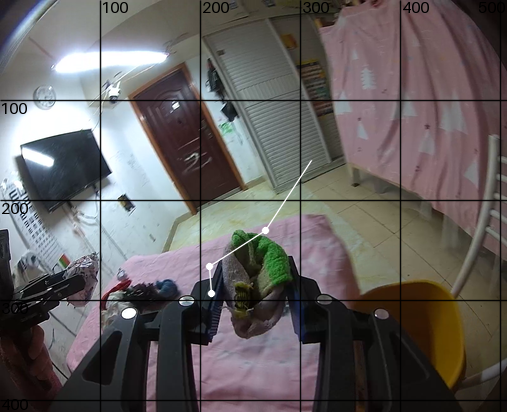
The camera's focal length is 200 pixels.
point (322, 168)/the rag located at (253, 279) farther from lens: Point (322, 168)
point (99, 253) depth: 3.7 feet
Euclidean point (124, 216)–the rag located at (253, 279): 6.6 feet
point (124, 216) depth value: 5.4 feet
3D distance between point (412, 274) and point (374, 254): 1.0 feet
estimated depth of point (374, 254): 3.4 feet
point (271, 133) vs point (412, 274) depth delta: 3.8 feet
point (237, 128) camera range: 7.8 feet
